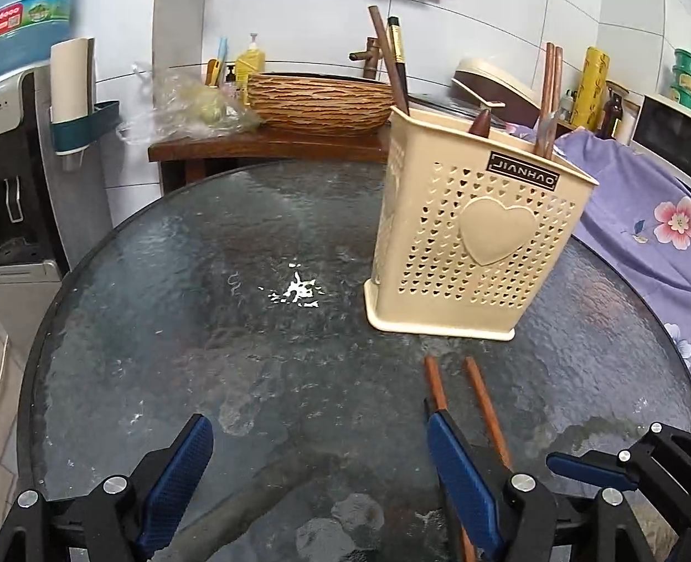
[request] Say the depth of the cream utensil holder located at [478, 244].
[reply] The cream utensil holder located at [478, 244] sits about 0.211 metres away.
[request] Quick one: the spot at pixel [355, 248] or the spot at pixel [320, 408], which is farther out from the camera?
[reply] The spot at pixel [355, 248], by depth.
[request] Depth reading at the spot at pixel [391, 443]?
[reply] It's 0.186 metres away.
[request] I want to know how far the spot at pixel [461, 284] is from the spot at pixel [320, 408].
[reply] Just about 0.130 metres.
[request] Is the spot at pixel [439, 358] less than 0.2 metres out from the lens?
[reply] Nope.
